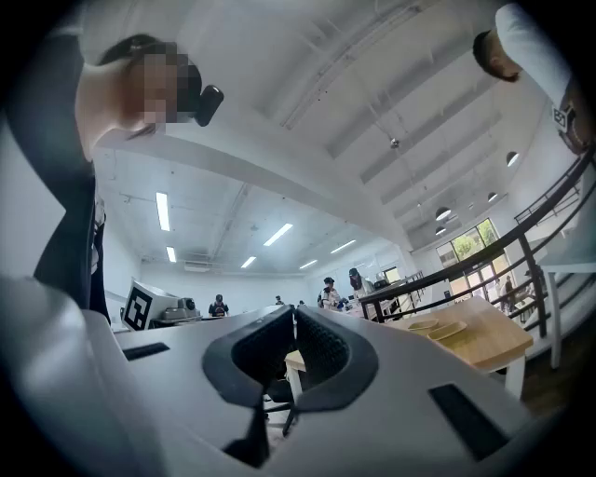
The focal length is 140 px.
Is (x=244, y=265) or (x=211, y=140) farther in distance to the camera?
(x=244, y=265)

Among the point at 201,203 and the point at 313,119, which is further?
the point at 201,203

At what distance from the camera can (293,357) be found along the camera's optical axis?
0.782m

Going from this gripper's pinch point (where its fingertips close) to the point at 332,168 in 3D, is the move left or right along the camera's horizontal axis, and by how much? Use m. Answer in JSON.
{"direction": "right", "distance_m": 0.706}

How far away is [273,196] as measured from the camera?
132.92 inches

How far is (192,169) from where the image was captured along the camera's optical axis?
213.5cm

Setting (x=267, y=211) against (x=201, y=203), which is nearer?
(x=201, y=203)

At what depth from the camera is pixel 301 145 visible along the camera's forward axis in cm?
199.4

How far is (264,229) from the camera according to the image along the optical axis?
4.589 m

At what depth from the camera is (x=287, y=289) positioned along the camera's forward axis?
6.953 metres

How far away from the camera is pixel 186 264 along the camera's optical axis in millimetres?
4645

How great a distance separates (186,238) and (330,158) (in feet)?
15.682

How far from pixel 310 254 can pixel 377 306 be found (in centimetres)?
585.3

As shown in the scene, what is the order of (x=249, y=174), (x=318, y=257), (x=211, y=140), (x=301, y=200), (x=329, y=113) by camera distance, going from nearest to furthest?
(x=211, y=140), (x=249, y=174), (x=301, y=200), (x=329, y=113), (x=318, y=257)

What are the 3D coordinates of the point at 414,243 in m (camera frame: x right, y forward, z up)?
(6.179, 6.042, -0.359)

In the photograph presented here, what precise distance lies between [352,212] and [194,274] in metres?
6.108

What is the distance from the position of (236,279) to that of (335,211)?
5.538 metres

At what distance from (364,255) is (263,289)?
494.6 centimetres

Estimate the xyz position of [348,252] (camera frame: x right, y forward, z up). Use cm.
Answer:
(250.0, 641.9, -77.1)

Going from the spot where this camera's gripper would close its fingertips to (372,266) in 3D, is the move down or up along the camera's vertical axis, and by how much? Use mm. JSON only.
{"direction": "down", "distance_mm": 1261}

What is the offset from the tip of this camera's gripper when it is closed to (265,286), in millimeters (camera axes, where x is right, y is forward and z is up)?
(-1455, 6395, -2353)

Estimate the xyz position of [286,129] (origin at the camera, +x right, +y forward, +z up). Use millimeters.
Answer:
(-156, 1926, 1725)

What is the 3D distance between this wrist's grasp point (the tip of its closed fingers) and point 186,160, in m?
1.337

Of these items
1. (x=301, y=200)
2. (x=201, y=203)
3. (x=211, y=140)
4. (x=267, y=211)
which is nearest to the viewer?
(x=211, y=140)

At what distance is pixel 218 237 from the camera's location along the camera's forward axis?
13.951 ft

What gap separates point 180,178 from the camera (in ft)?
7.204

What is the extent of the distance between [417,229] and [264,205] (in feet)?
24.740
